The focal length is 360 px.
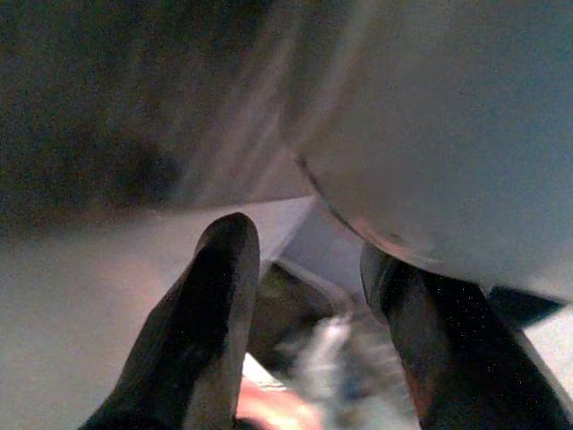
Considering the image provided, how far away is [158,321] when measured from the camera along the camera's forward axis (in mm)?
62

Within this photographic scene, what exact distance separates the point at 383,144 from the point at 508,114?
0.80 inches

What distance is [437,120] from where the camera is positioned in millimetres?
60

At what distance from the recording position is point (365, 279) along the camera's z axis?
0.09 metres

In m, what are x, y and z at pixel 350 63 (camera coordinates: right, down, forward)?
(0.012, -0.027, 0.064)

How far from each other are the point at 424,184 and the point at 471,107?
15mm

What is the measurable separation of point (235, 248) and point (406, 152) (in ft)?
0.13

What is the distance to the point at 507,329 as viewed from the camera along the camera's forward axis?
0.202 feet

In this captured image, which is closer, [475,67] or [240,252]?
[475,67]

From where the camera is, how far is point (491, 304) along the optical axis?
0.07 meters

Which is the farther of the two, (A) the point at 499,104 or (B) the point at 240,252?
(B) the point at 240,252

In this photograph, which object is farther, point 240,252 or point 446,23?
point 240,252

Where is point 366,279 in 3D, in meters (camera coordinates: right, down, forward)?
(0.020, 0.017, 0.089)

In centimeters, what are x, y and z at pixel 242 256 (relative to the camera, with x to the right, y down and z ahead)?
(-1.0, 1.0, 7.8)

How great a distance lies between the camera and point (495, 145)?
0.06 m

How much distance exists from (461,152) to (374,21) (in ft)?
0.09

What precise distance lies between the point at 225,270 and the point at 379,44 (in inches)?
1.99

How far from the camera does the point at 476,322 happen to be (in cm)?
6.3

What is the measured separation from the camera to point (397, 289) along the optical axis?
0.08 meters

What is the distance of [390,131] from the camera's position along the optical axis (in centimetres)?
6.5
